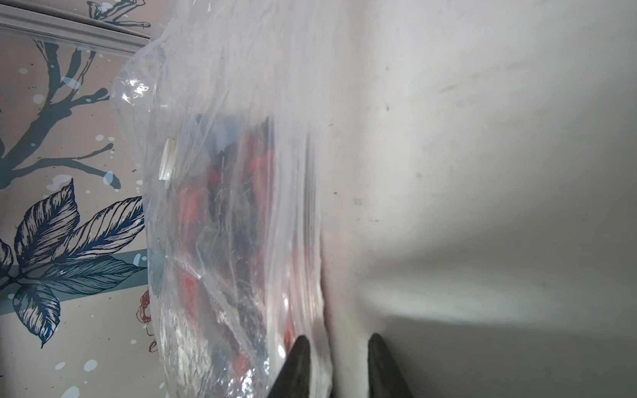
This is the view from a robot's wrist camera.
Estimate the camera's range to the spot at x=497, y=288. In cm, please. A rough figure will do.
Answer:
About 6 cm
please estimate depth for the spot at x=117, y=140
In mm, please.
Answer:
About 643 mm
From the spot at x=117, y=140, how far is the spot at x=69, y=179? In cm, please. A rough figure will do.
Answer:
About 12 cm
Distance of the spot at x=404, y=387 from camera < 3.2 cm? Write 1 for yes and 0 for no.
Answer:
0
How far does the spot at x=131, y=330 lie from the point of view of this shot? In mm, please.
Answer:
About 658 mm
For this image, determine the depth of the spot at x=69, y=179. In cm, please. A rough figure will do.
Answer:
About 60 cm
